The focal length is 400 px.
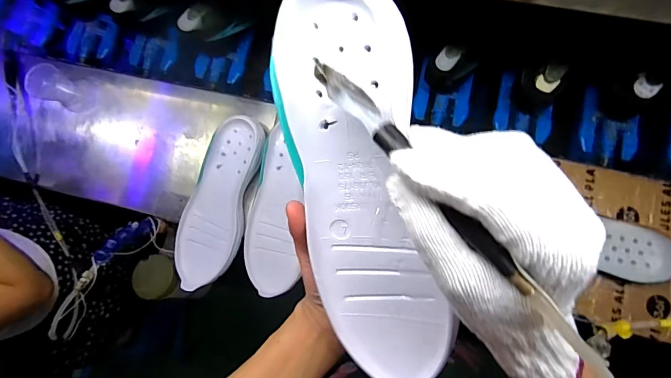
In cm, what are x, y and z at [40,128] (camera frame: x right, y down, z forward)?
(-52.6, -10.8, 74.0)

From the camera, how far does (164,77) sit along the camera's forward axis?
2.478 ft

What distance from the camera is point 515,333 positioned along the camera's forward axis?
20.5 cm

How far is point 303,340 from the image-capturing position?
1.108 feet

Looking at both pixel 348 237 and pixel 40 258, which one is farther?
pixel 40 258

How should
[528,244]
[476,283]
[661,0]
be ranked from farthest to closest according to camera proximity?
1. [661,0]
2. [476,283]
3. [528,244]

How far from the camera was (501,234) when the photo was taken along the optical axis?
0.175 m

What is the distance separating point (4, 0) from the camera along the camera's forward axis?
87.1cm

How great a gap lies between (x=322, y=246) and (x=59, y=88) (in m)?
0.679

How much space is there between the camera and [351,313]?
1.008 ft

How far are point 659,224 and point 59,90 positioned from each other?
1.007 metres

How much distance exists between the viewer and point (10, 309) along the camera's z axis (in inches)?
23.46

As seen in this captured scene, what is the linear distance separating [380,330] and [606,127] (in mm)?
553

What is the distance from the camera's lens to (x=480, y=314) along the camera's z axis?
0.200 m

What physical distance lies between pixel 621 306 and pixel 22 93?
1.045 meters

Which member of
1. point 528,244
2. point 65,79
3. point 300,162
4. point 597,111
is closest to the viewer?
point 528,244

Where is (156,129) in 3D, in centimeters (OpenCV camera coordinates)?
(-30.6, -10.3, 70.1)

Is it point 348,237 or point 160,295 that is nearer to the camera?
point 348,237

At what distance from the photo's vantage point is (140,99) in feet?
2.405

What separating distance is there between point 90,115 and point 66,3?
0.659 ft

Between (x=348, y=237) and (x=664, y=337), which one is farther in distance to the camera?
(x=664, y=337)

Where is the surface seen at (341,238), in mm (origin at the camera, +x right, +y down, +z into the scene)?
(6, 37, 300)

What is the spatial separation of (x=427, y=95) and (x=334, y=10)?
1.489ft
